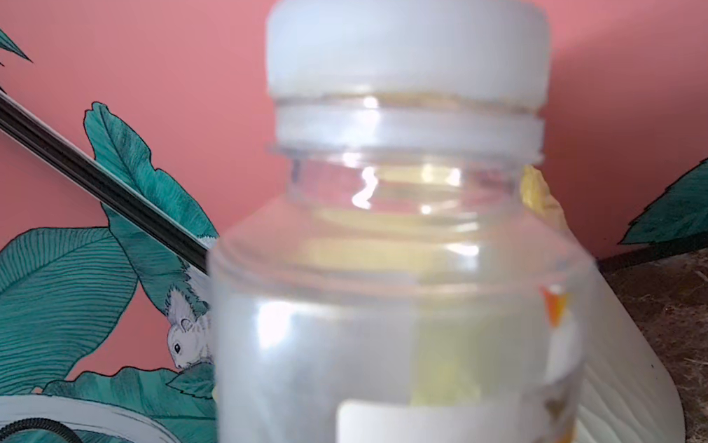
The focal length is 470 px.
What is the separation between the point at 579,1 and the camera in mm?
380

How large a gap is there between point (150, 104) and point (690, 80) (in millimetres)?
635

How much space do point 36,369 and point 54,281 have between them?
0.412 ft

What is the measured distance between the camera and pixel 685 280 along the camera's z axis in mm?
435

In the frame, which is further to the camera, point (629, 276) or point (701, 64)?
point (629, 276)

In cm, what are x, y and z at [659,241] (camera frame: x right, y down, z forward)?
(34.0, 2.2, 50.5)

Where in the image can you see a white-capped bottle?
(405, 296)

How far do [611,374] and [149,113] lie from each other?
648 mm

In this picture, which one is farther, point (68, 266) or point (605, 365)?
point (68, 266)

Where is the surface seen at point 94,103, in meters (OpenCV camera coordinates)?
(-0.377, -0.157, 0.724)

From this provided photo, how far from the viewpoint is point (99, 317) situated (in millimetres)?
784

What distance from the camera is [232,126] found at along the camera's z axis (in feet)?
2.13

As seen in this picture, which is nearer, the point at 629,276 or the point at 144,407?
the point at 629,276

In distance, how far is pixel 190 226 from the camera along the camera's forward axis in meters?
0.87

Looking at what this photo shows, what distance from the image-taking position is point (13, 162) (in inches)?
30.93

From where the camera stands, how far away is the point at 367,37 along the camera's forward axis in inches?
2.26

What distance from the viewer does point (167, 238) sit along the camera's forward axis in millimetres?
868

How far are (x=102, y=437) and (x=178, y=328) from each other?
0.632 ft
